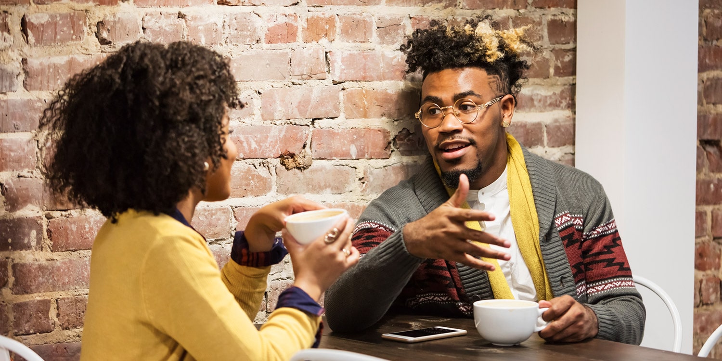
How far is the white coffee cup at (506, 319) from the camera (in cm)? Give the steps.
Edge pixels: (474, 322), (546, 322)
True size parallel to the image plane: about 14.9 cm
Apparent size = 546 - 474 = 72 px
Focal length: about 1400 px
Distance from the camera = focal length * true size / apparent size = 1400 * 14.9 / 72 = 289.7 cm
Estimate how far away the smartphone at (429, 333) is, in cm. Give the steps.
Edge pixels: (389, 339), (464, 329)
True size parallel to the image plane: about 16.3 cm
Apparent size = sqrt((464 - 389)^2 + (339 - 329)^2) = 76 px
Distance from the camera = focal length * true size / apparent size = 1400 * 16.3 / 76 = 300.3 cm
